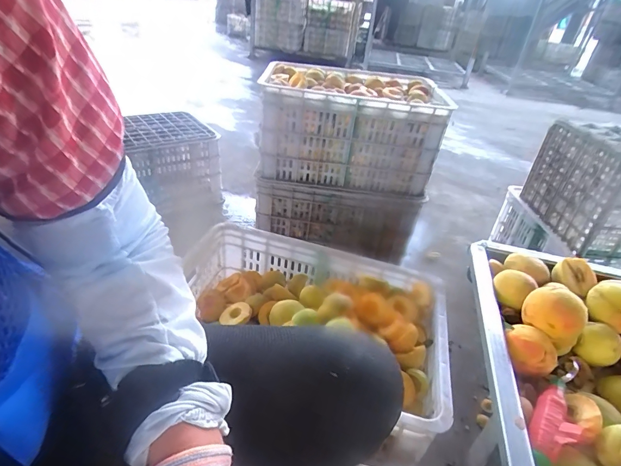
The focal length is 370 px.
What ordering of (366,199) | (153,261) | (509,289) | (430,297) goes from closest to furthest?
(153,261) → (509,289) → (430,297) → (366,199)

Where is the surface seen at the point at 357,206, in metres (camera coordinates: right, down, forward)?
(0.144, -0.081, 1.126)

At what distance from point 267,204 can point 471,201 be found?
1.193 m

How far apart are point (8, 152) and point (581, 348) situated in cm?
59.1

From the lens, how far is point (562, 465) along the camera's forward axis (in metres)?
0.330

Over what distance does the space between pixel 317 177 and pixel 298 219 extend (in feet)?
0.486

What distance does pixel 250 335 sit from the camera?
1.245ft

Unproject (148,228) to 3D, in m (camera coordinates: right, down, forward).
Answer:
(-0.141, -0.004, 0.321)

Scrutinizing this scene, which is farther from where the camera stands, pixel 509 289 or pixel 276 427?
pixel 509 289

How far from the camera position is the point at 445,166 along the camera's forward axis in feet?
7.289

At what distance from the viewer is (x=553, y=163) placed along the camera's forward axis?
1092 mm

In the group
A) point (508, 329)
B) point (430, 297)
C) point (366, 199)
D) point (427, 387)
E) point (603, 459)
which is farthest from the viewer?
point (366, 199)

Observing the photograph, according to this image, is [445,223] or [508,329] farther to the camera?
[445,223]

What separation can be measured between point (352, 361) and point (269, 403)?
91mm

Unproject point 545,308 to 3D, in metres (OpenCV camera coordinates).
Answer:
(0.269, 0.087, 0.421)

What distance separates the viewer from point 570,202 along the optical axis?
102.3 cm

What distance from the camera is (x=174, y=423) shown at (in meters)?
0.247

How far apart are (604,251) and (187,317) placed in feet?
3.564

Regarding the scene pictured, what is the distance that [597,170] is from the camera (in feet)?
3.085

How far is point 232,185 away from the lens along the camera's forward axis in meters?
1.667

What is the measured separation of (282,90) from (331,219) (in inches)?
15.97

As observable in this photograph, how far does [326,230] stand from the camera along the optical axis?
3.854 feet

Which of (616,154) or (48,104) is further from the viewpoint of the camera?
(616,154)
